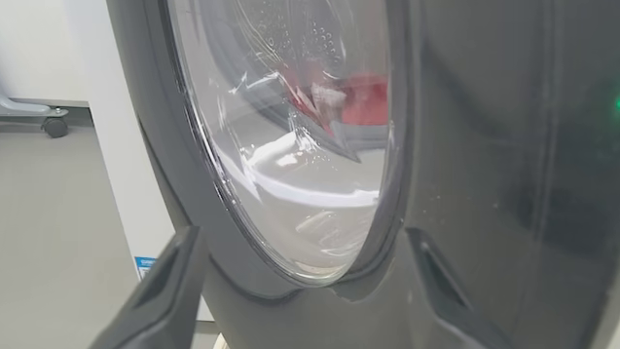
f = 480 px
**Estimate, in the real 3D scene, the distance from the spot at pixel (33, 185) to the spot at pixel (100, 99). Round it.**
0.56 m

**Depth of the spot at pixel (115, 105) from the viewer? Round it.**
0.50 m

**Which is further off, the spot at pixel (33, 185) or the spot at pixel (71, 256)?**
The spot at pixel (33, 185)

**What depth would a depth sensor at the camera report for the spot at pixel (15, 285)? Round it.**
0.70 m

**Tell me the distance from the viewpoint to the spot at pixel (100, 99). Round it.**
0.50 m

